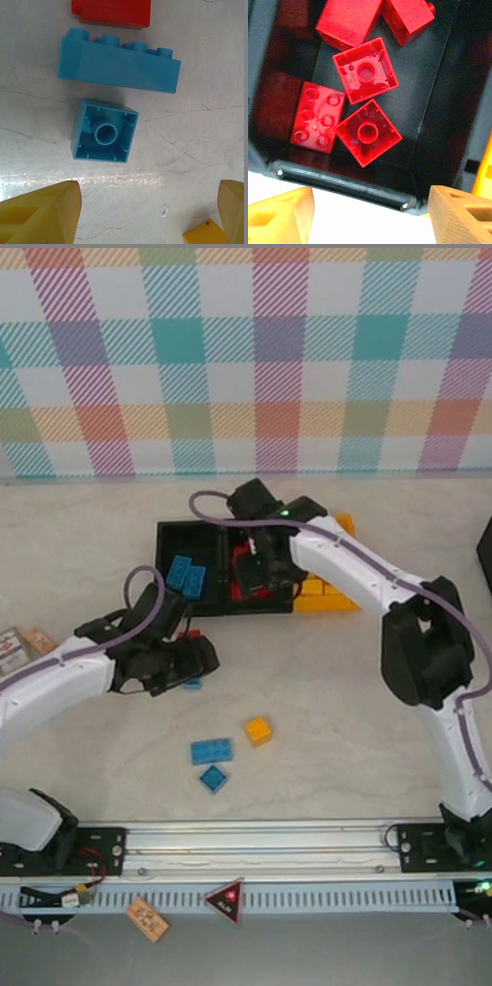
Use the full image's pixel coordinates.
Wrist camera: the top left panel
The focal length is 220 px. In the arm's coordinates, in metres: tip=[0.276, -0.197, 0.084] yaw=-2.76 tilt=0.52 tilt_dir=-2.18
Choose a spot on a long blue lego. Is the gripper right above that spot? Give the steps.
Long blue lego: at (119, 66)
Where the gripper would land: (116, 156)
Offset right in the image ~ 0.000 m
Offset up in the image ~ 0.052 m
Image right, in the arm's axes = (cos(yaw), sin(yaw)) = (cos(-2.76), sin(-2.76)) = (-0.928, -0.372)
Image up, in the arm's axes = (-sin(yaw), cos(yaw)) = (0.372, -0.928)
Move = offset right * image right + offset up * image up = 0.000 * (-0.928, -0.372) + 0.052 * (0.372, -0.928) = (0.019, -0.048) m
Goal = tip + move = (0.276, -0.197) + (0.019, -0.048) = (0.295, -0.245) m
Distance to move = sqrt(0.019**2 + (-0.048)**2) = 0.052 m
Lined up (within 0.02 m)? 0.052 >= 0.02, so no
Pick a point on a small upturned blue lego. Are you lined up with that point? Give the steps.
Small upturned blue lego: at (105, 137)
Where the gripper would land: (116, 156)
Offset right in the image ~ -0.004 m
Offset up in the image ~ 0.010 m
Image right, in the arm's axes = (cos(yaw), sin(yaw)) = (cos(-2.76), sin(-2.76)) = (-0.928, -0.372)
Image up, in the arm's axes = (-sin(yaw), cos(yaw)) = (0.372, -0.928)
Move = offset right * image right + offset up * image up = -0.004 * (-0.928, -0.372) + 0.010 * (0.372, -0.928) = (0.007, -0.008) m
Goal = tip + move = (0.276, -0.197) + (0.007, -0.008) = (0.283, -0.205) m
Distance to move = sqrt(0.007**2 + (-0.008)**2) = 0.011 m
Lined up (within 0.02 m)? 0.011 < 0.02, so yes
